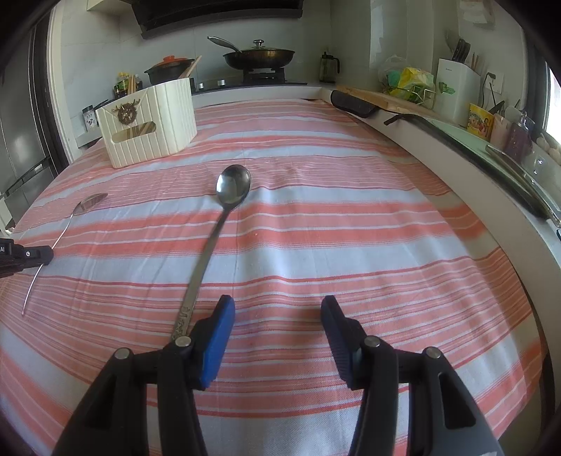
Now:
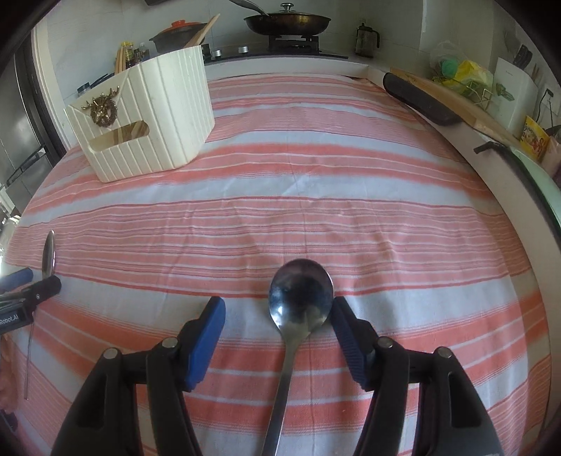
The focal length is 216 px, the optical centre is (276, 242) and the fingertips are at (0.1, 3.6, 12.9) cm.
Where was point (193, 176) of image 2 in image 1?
[182, 157]
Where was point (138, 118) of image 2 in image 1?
[149, 119]
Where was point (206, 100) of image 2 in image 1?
[191, 113]
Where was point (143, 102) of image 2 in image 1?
[154, 109]
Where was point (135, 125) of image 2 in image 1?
[146, 125]
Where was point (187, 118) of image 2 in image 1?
[179, 121]
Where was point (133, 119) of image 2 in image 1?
[146, 120]
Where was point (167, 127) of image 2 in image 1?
[167, 126]
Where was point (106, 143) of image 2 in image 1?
[123, 137]
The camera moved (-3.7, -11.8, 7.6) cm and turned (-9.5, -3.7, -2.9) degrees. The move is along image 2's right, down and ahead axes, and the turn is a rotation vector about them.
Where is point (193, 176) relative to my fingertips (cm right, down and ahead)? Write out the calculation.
Same point in image 1: (182, 157)
Lens distortion: too large to triangulate
Depth: about 19.2 cm
Right of the camera: about -8.1 cm
Down from the camera: about -6.4 cm
From the fingertips = (right, down, depth) - fingertips = (-8.1, -6.4, 19.2) - (0.1, 3.6, 12.9) = (-8.2, -10.0, 6.3) cm
If I closed now, would that point be between the fingertips? no
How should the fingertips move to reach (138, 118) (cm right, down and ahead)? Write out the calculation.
Same point in image 1: (149, 119)
Lens distortion: too large to triangulate
Depth: about 14.7 cm
Right of the camera: about -13.0 cm
Down from the camera: about -11.7 cm
From the fingertips = (right, down, depth) - fingertips = (-13.0, -11.7, 14.7) - (0.1, 3.6, 12.9) = (-13.1, -15.3, 1.8) cm
If I closed now, would that point be between the fingertips? no
